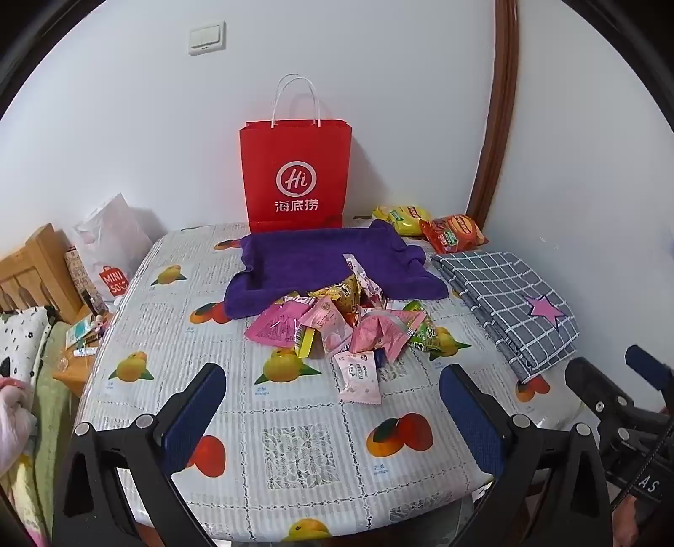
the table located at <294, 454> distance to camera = 24cm
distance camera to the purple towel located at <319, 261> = 53cm
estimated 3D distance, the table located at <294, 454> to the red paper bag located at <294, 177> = 49cm
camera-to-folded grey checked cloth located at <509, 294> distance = 45cm
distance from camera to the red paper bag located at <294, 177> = 50cm
